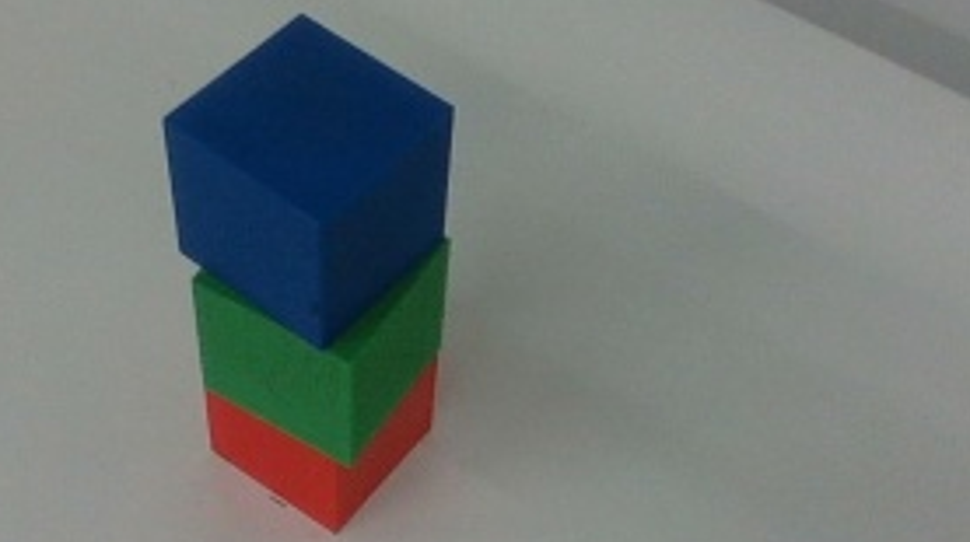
Query: Which way does the green cube at x=327, y=393 travel if it's shoved inward, toward the photo's middle, right or left?
Result: right
Query: To find the blue cube at x=309, y=145 in a copy of this photo flipped top-to-bottom, should you look on the right or left?
Result: left
